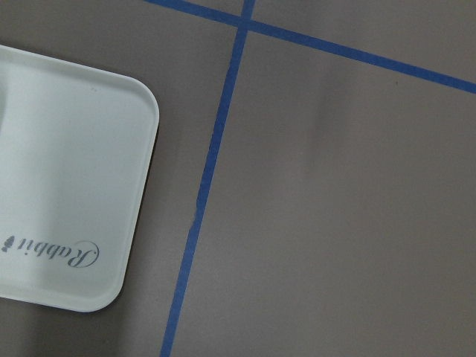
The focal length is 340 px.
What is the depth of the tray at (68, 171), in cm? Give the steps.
Real size ≈ 23.0 cm
Edge pixels: (38, 303), (83, 66)
Apparent size = √((83 - 38)² + (303 - 66)²) = 241 px
Depth = focal length · real size / apparent size = 340 · 23.0 / 241 = 32.4 cm
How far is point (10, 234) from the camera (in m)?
0.323
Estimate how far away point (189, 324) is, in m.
0.347
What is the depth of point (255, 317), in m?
0.353
